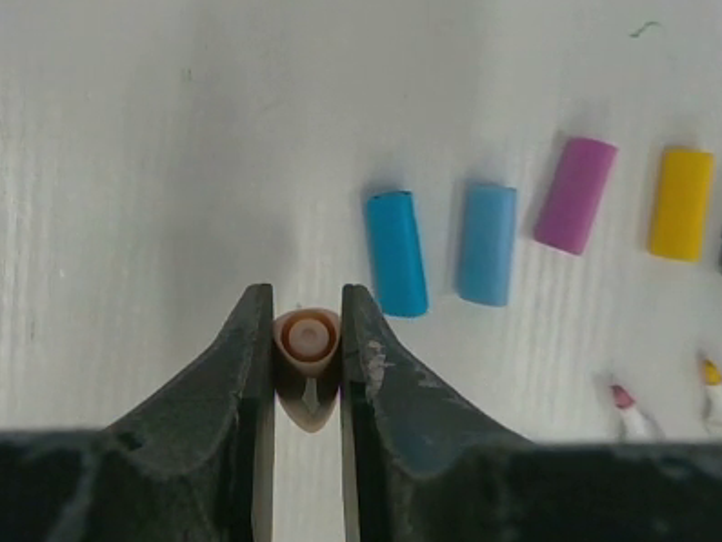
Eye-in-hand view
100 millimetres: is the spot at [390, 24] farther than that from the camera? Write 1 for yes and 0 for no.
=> 1
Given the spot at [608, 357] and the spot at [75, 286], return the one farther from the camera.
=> The spot at [608, 357].
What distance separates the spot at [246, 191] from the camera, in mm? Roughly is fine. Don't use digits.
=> One hundred sixty-nine millimetres.
